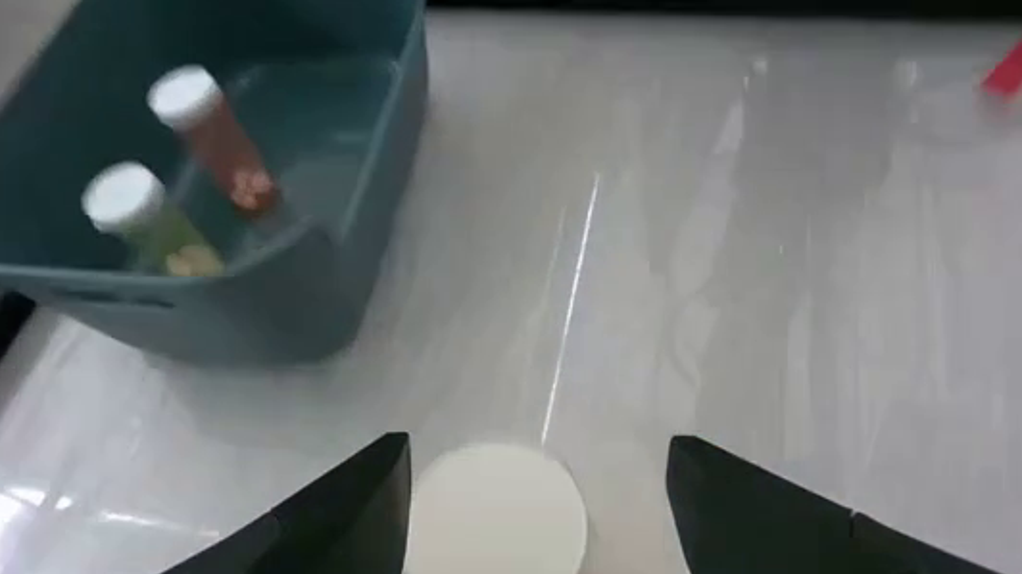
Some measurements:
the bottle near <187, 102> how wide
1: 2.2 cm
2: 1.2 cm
1
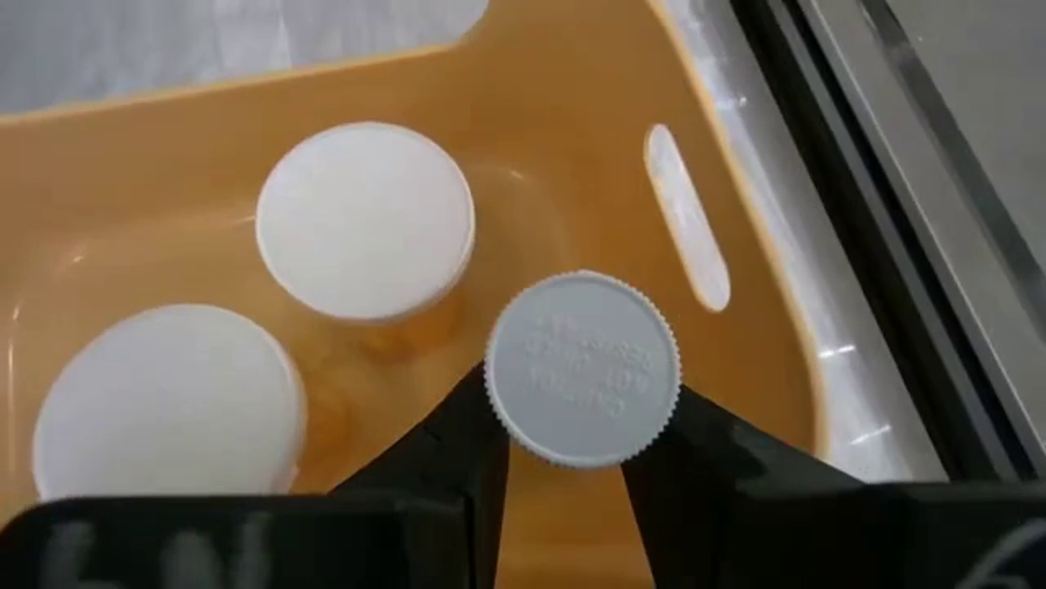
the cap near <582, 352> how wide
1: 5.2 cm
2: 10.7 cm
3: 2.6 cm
3
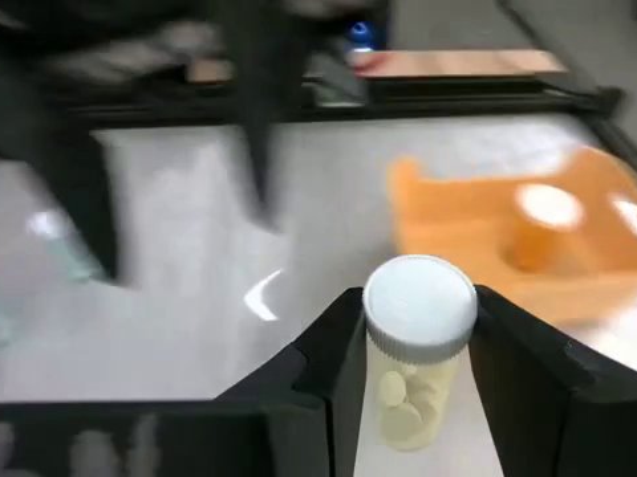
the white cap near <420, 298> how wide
2.5 cm
